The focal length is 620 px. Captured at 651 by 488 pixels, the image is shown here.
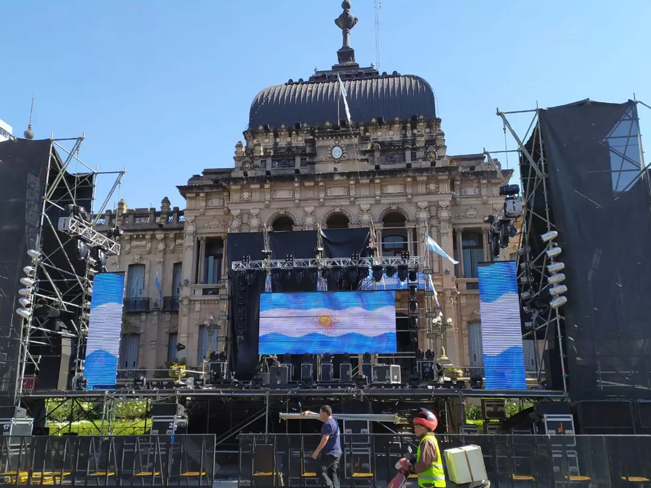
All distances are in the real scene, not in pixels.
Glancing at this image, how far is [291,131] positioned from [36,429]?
20062 millimetres

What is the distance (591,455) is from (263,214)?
71.8 feet

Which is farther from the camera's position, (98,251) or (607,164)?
(98,251)

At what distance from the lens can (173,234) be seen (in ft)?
112

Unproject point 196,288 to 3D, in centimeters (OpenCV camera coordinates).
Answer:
(-644, 221, 3065)

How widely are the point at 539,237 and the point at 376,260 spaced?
736cm

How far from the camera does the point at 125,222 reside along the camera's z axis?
35218mm

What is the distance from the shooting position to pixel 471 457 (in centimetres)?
776

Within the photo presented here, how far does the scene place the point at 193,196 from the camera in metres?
32.0

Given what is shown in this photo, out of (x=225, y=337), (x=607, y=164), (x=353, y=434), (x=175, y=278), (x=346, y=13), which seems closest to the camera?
(x=353, y=434)

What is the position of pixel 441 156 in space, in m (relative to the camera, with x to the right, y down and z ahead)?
(5.67, -4.28, 30.13)

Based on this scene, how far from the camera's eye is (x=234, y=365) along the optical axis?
2484cm

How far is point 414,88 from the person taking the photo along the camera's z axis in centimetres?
3366

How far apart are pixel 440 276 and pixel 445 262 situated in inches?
28.6

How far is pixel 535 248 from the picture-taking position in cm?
1868

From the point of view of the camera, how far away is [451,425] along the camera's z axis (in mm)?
20718

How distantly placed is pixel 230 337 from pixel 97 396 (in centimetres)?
839

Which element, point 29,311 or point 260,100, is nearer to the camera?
point 29,311

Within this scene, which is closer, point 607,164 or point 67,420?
point 607,164

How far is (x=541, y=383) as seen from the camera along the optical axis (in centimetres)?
1864

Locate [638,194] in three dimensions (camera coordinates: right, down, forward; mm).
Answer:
(8129, -1277, 16131)

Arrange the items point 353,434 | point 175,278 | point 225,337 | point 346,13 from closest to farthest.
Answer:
1. point 353,434
2. point 225,337
3. point 175,278
4. point 346,13

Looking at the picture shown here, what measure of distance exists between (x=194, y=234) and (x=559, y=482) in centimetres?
2398
